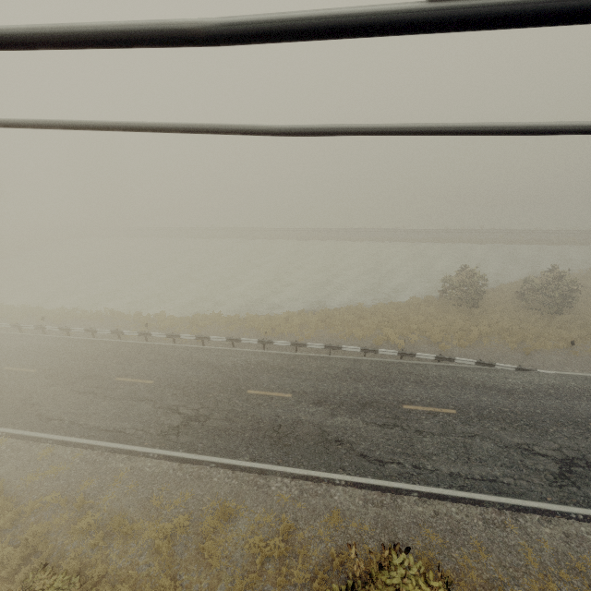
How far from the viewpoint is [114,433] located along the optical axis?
41.9 feet

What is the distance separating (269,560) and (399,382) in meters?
9.31

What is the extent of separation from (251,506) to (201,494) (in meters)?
1.88

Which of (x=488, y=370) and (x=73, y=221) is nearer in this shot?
(x=488, y=370)

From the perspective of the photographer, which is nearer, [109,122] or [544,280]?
[109,122]

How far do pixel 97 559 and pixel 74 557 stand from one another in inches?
29.8

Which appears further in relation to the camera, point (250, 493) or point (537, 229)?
point (537, 229)

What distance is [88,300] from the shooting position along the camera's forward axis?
90.8 feet

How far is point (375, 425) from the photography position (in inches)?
495

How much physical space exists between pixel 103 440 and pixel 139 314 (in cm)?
1243

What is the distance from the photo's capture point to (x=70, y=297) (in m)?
28.4

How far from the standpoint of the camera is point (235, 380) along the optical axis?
15.5 meters

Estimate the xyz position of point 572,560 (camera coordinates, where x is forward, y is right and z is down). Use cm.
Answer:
(843, 789, 755)

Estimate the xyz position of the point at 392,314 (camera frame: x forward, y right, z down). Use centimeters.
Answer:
(2158, 711, 138)

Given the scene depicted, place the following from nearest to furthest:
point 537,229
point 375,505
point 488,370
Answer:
point 375,505 < point 488,370 < point 537,229

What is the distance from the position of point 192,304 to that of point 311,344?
44.7 ft

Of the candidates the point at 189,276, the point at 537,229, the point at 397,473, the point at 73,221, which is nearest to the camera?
the point at 397,473

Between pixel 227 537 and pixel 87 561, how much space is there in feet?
13.7

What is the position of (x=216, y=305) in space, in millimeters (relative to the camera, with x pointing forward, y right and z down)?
(25625, -6847, 841)

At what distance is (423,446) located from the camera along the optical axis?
11609 mm

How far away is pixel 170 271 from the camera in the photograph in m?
34.6
